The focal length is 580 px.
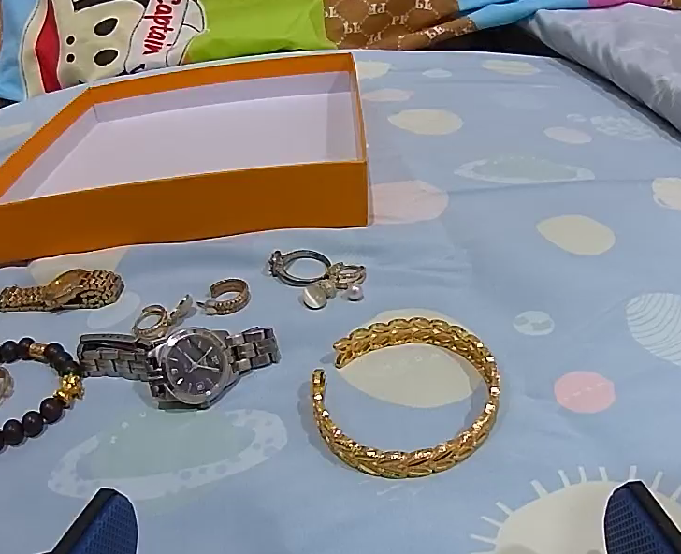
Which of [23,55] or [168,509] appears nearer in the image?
[168,509]

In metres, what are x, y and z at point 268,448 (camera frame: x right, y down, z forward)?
(-0.021, 0.049, 0.162)

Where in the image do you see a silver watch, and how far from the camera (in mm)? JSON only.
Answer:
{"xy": [188, 365], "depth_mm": 176}

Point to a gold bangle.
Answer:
(408, 398)

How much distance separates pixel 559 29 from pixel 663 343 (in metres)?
0.413

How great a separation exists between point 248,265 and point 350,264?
4.2cm

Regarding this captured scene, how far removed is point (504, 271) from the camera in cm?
22.1

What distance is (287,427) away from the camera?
168mm

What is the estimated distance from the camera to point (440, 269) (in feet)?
0.740

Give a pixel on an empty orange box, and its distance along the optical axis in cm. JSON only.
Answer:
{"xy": [174, 220], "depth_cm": 24.8}

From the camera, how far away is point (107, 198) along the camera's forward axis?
0.240 m

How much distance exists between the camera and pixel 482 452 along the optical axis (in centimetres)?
15.4

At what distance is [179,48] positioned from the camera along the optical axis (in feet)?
1.771

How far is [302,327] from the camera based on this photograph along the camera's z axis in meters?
0.203

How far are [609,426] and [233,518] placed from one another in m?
0.112

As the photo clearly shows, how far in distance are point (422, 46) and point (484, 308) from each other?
43.0 cm

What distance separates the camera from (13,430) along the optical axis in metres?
0.166

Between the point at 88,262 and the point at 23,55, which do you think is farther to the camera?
the point at 23,55

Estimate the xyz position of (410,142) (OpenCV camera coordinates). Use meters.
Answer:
(0.040, -0.079, 0.334)
